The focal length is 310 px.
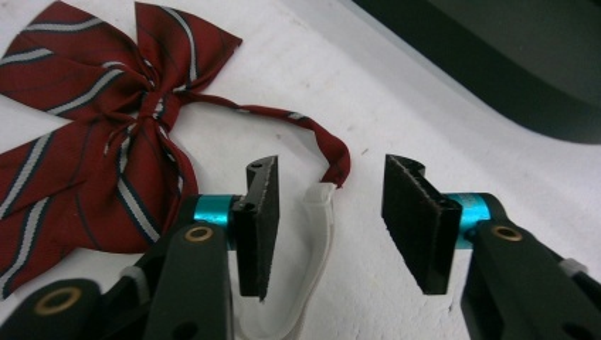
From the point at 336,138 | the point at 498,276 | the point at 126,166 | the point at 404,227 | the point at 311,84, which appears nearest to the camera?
the point at 498,276

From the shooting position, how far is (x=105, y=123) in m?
0.146

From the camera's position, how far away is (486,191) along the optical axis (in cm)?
15.5

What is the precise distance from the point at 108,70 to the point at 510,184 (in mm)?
212

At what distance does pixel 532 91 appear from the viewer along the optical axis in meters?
0.153

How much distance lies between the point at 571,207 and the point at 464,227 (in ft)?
0.416

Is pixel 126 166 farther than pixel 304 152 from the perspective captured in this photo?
No

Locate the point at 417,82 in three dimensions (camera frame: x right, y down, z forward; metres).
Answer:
(0.068, -0.051, 0.179)

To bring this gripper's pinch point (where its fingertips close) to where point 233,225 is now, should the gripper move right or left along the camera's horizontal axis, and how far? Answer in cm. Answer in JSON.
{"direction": "left", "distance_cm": 2.5}

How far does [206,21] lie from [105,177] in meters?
0.101

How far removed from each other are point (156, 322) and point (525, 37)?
0.252 metres

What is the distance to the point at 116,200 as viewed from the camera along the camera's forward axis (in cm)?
12.3

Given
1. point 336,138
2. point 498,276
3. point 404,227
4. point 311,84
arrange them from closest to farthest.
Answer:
point 498,276
point 404,227
point 336,138
point 311,84

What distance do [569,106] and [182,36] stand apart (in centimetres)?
19.7

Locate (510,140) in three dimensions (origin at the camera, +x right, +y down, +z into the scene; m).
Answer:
(0.116, -0.016, 0.168)

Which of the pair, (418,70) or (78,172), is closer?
(78,172)

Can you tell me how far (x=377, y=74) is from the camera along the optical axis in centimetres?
17.9

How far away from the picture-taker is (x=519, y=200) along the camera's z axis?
0.508 feet

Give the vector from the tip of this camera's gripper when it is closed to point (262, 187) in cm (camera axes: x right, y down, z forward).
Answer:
(-1.9, -0.2, -3.1)

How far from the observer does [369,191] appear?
0.151 meters

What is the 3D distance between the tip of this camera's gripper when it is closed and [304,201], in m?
0.035

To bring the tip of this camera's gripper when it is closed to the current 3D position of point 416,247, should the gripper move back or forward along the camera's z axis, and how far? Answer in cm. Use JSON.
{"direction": "back", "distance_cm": 3.0}

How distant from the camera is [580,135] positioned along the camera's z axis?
0.162 meters

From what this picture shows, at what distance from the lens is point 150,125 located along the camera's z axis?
0.449 feet

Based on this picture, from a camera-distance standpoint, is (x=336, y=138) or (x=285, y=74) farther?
(x=285, y=74)

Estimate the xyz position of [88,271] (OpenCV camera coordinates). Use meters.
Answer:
(-0.088, 0.043, 0.128)

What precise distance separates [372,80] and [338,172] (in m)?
0.065
